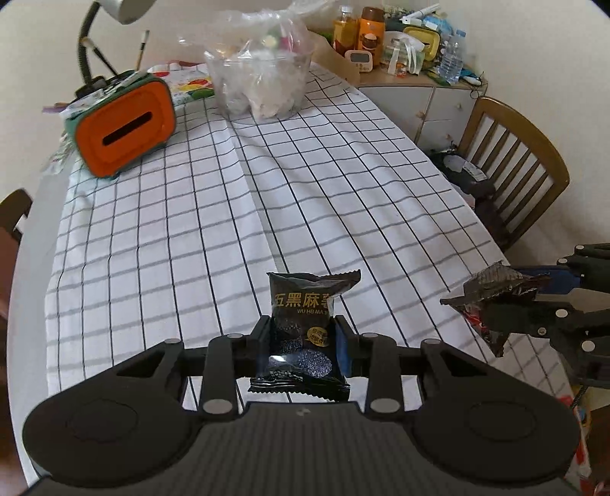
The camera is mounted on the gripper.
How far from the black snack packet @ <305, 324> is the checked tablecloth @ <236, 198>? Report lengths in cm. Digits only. 30.9
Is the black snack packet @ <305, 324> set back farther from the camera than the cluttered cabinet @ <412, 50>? nope
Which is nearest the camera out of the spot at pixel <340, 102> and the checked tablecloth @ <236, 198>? checked tablecloth @ <236, 198>
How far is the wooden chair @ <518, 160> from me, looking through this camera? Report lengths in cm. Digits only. 76.1
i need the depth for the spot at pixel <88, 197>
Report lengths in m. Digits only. 0.398
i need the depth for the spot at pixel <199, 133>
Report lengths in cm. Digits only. 50.0
